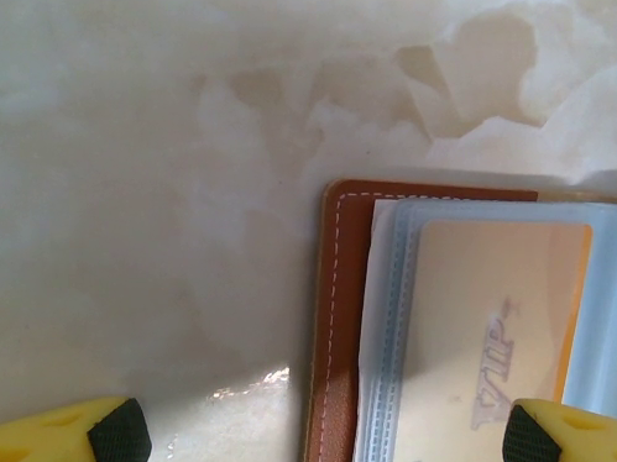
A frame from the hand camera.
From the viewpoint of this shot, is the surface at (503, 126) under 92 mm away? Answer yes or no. no
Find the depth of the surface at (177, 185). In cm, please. about 8.9 cm
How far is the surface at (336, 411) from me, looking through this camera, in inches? about 4.3 in
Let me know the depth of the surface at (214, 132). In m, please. about 0.090 m
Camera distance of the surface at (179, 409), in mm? about 97 mm
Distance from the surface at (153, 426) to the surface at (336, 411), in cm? about 3.9 cm
